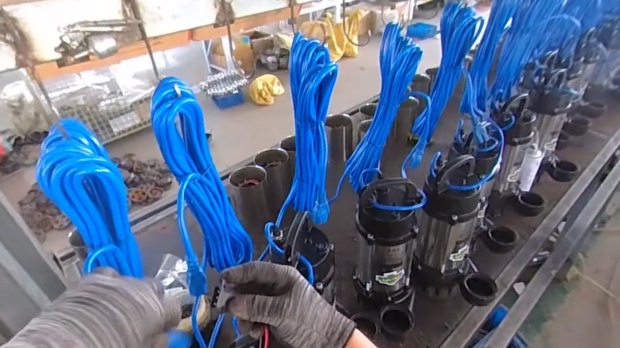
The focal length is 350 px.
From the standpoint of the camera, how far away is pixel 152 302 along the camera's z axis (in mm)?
321

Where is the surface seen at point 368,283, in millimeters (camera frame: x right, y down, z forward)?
(138, 259, 830)

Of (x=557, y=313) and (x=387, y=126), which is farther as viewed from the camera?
(x=557, y=313)

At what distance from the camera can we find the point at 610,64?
1.64m

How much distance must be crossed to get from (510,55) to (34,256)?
1276 millimetres

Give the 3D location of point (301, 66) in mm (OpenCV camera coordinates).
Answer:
(-13, -160, 526)

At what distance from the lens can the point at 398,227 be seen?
72.2 cm

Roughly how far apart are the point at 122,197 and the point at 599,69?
82.17 inches

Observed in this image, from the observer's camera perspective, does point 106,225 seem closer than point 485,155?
Yes

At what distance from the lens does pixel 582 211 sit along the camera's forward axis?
1214 mm

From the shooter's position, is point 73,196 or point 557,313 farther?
point 557,313

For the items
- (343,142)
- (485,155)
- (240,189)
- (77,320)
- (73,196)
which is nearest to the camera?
(77,320)

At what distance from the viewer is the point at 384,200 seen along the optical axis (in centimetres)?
75.8

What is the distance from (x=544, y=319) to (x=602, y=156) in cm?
79.5

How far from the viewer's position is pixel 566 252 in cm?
106.0

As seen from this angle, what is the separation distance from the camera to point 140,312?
301 millimetres

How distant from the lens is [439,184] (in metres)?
0.74

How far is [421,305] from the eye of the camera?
0.93 m

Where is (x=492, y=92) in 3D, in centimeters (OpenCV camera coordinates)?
(56.3, -25.2, 108.9)

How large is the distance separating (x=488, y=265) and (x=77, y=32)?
1085 mm

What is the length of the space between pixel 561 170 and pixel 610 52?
0.88 m

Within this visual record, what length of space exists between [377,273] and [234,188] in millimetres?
599

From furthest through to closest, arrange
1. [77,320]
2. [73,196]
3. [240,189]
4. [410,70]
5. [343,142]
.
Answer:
[343,142], [240,189], [410,70], [73,196], [77,320]
